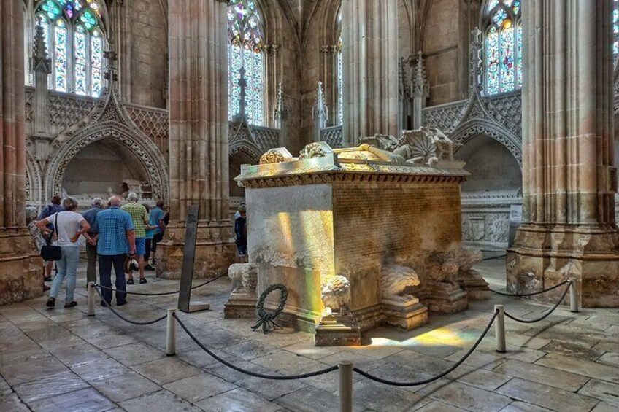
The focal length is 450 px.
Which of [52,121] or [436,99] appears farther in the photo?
[436,99]

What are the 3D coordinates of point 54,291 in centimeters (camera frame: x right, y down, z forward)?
(-341, 114, 603)

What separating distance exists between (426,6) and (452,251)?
13911 mm

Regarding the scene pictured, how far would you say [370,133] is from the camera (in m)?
9.21

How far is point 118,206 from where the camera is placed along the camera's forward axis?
6.52 meters

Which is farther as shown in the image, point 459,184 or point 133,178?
point 133,178

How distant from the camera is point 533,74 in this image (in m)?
6.61

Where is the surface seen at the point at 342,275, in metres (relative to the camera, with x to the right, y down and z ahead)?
(0.33, 0.69, 4.47)

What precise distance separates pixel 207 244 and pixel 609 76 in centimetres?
716

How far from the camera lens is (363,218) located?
4789mm

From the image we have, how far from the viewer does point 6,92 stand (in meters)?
6.75

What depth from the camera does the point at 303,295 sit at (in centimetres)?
481

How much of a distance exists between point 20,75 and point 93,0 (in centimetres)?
1024

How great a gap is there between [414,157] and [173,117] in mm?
5268

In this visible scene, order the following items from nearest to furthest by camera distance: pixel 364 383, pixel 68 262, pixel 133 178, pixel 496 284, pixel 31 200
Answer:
pixel 364 383 → pixel 68 262 → pixel 496 284 → pixel 31 200 → pixel 133 178

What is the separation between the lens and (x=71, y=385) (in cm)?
332

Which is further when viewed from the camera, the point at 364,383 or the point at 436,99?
the point at 436,99

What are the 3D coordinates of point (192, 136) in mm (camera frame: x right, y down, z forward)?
(-2363, -1399, 9109)

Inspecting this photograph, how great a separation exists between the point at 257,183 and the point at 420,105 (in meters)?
11.6

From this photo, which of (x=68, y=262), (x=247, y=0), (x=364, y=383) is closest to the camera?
(x=364, y=383)

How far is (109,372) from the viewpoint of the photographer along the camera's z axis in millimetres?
3578

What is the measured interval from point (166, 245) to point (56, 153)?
19.1 ft

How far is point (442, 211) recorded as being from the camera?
19.8ft
